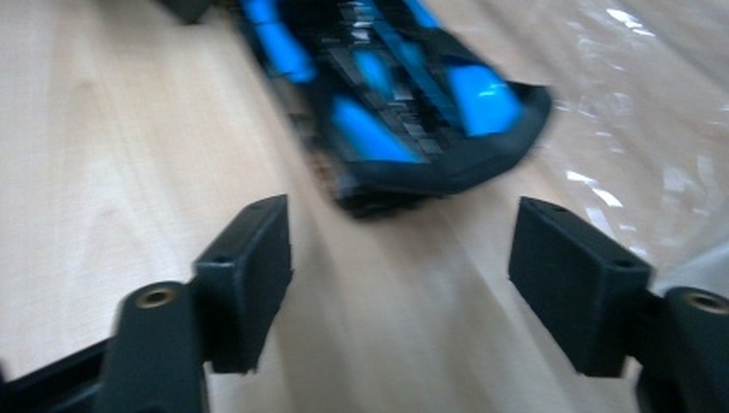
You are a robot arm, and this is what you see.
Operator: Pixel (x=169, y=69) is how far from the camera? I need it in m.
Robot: 0.145 metres.
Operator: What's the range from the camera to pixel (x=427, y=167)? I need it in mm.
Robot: 99 millimetres.
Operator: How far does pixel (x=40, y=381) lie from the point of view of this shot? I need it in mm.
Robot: 90 millimetres.
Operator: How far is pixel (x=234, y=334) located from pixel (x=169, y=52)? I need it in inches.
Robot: 5.2 inches.
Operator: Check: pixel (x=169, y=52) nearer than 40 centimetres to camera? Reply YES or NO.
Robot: YES.
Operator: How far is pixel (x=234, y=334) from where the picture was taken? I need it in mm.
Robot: 63 millimetres.
